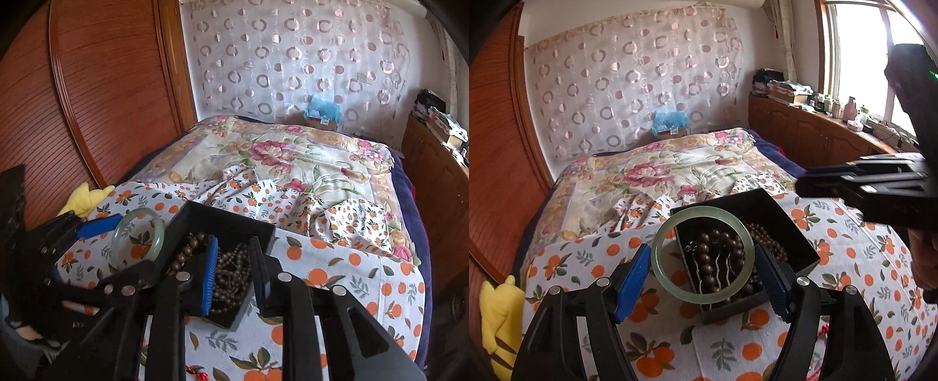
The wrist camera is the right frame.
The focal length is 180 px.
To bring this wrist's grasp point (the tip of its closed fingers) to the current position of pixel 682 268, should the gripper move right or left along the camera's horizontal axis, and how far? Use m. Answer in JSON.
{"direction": "left", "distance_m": 0.025}

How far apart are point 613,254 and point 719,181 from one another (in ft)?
2.215

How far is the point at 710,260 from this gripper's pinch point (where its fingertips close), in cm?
7.7

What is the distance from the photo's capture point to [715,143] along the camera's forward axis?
121.8 centimetres

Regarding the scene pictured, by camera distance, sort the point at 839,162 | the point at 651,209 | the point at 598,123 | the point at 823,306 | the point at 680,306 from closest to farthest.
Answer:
1. the point at 823,306
2. the point at 680,306
3. the point at 651,209
4. the point at 839,162
5. the point at 598,123

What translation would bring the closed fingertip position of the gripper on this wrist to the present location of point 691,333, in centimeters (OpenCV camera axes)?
(-1.2, 10.4, 1.7)

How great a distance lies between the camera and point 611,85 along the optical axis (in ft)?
4.422

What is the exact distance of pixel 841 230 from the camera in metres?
0.235

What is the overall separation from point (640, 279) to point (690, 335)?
0.365ft

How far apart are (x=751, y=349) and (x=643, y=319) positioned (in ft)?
0.391

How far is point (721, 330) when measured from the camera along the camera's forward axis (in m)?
0.150

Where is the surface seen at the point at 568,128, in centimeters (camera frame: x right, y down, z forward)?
(-142.3, -74.9, 140.3)

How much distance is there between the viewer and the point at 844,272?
0.180 m

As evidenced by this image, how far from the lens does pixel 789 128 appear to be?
1472 mm

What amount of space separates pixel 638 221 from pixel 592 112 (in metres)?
1.565

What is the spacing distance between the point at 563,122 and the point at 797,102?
7.703ft

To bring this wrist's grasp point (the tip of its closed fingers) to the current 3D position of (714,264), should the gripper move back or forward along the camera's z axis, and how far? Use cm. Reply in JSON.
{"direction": "forward", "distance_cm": 6.9}

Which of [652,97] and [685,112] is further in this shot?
[685,112]

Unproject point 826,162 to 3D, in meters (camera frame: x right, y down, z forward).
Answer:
(0.990, -0.301, 1.182)

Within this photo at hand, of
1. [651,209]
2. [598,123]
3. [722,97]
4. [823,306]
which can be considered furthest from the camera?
[722,97]

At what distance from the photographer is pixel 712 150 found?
1.137 m

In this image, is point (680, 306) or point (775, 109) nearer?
point (680, 306)

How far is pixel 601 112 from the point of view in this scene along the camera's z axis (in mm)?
1466

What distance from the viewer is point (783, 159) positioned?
1.022 m

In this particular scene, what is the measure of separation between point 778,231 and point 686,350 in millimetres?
177

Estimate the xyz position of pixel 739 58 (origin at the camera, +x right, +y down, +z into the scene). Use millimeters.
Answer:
(409, -1581, 1533)

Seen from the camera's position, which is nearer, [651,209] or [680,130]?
[651,209]
